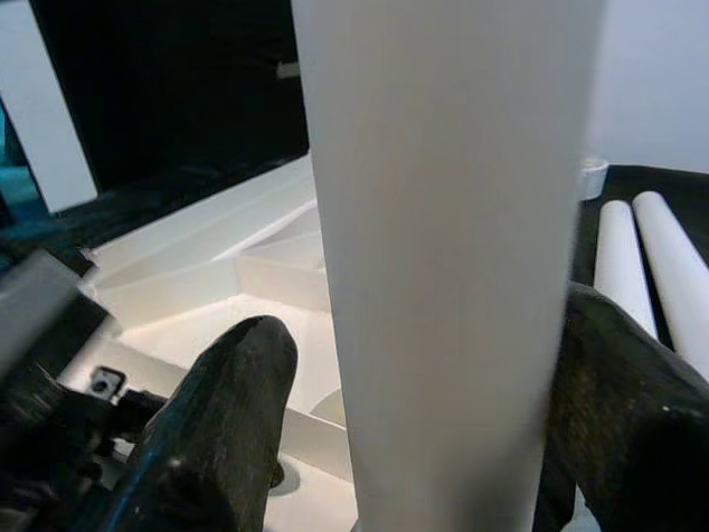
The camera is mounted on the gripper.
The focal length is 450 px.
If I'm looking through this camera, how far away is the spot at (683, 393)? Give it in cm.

Somewhere near 5.8 centimetres.

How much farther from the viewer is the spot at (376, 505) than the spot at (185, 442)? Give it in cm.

About 2.5 centimetres.

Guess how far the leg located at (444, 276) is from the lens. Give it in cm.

It's roughly 6.1 centimetres from the lens.

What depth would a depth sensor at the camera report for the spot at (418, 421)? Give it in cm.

It's about 7.1 centimetres away.

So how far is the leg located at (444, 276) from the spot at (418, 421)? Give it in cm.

Roughly 2.5 centimetres.

